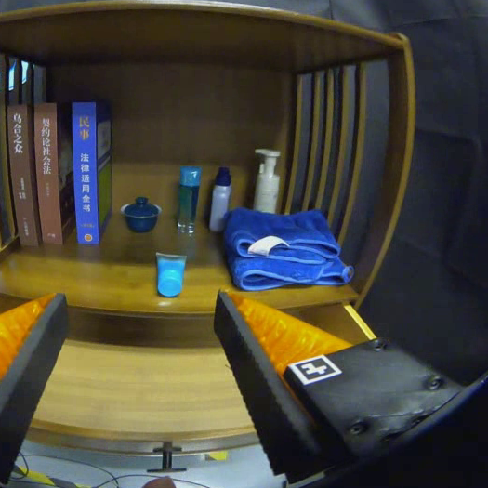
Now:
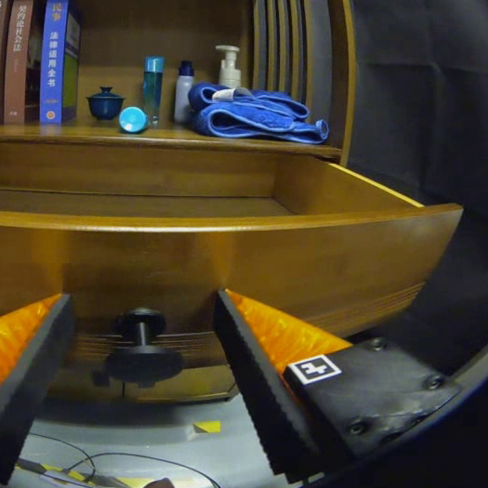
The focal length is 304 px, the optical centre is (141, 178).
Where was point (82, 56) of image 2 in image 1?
[114, 154]
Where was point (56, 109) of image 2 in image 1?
[93, 231]
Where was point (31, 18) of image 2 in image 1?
[56, 133]
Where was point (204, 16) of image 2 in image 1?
[242, 101]
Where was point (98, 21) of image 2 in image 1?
[128, 112]
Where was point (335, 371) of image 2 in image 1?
on the gripper
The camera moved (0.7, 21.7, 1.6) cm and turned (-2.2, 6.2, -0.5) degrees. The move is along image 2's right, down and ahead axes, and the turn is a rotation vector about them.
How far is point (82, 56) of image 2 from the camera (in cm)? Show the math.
Same point in image 1: (114, 154)
Lens distortion: too large to triangulate
Depth ≈ 62.0 cm
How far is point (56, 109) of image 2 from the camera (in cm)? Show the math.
Same point in image 1: (93, 231)
Lens distortion: too large to triangulate
Depth ≈ 49.0 cm
